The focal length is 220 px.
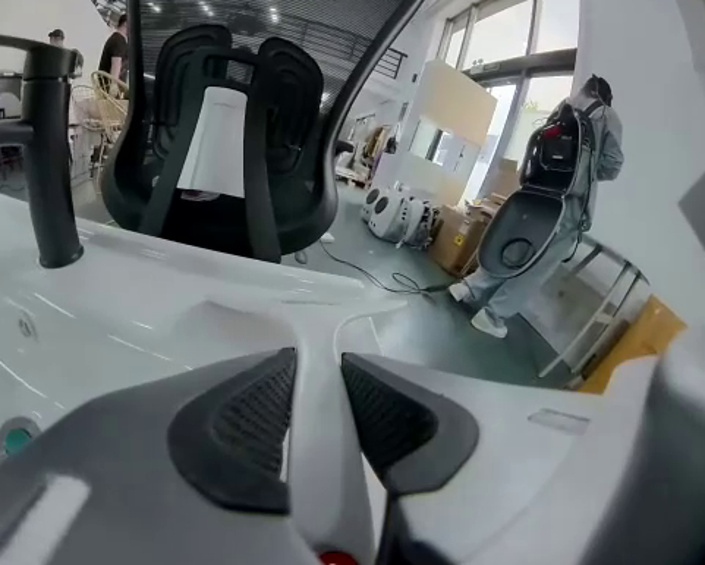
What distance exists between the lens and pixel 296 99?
0.30 m

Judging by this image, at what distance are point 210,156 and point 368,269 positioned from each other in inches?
48.10

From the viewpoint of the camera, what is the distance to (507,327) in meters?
1.42

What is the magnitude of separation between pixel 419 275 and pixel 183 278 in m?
1.61

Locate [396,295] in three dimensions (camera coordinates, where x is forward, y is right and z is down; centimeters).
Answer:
(127.2, 24.9, 7.7)

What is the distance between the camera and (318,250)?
4.576 ft

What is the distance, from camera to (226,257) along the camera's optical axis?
0.631 feet

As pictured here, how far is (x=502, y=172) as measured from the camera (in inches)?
88.91

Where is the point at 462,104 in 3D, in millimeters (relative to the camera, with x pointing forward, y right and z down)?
(1914, 1314, -1892)

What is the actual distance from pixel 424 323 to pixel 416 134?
2081mm

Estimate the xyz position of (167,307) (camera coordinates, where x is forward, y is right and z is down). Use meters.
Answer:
(0.134, -0.137, 0.024)

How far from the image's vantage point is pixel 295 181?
383mm

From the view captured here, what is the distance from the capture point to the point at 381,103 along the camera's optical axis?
4.73m

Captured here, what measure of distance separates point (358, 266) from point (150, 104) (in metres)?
1.28

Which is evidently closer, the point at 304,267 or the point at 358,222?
the point at 304,267

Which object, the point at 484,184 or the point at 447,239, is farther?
the point at 484,184

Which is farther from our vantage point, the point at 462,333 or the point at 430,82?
the point at 430,82

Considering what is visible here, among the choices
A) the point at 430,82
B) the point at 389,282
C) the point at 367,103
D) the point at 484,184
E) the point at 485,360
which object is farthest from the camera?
the point at 367,103

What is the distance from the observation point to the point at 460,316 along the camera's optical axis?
4.379 ft

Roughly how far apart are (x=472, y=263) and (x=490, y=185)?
4.602 feet

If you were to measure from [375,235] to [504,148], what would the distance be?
7.254 ft

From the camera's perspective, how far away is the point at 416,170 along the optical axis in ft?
7.57

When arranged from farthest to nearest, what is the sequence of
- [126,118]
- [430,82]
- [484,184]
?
[484,184], [430,82], [126,118]
